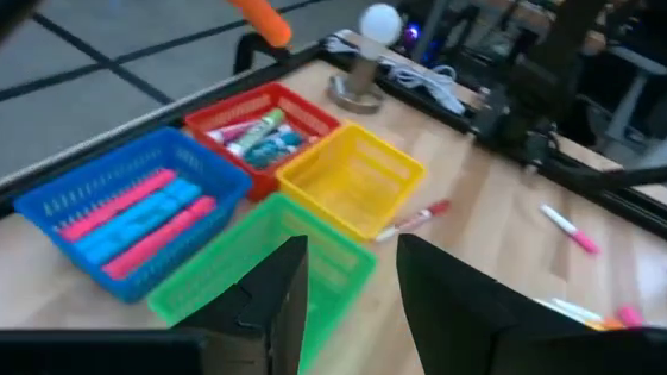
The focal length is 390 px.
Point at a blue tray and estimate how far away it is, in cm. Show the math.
Location: (58, 202)
Edge pixels: (69, 257), (200, 145)
Span in the image = √((200 − 69)² + (257 − 145)²) = 172 px
Real span ≈ 15.3 cm
Depth = focal length × real span ÷ span in the image = 390 × 15.3 ÷ 172 = 34.7 cm
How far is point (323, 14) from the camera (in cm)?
329.1
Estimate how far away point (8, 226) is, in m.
0.33
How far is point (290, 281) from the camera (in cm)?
7.6
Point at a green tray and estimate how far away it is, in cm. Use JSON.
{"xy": [340, 262], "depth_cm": 35.5}
